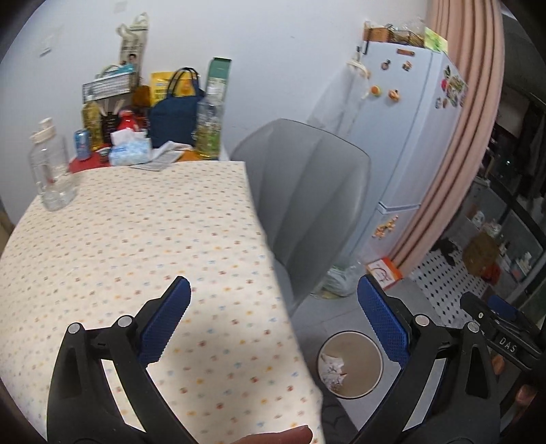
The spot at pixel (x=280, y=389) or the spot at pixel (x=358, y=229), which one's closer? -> spot at pixel (x=280, y=389)
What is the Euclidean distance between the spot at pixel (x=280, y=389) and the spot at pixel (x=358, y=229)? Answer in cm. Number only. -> 107.5
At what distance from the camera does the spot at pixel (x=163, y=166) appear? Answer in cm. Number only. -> 53.9
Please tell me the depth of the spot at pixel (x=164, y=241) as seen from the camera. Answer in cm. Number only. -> 34.4
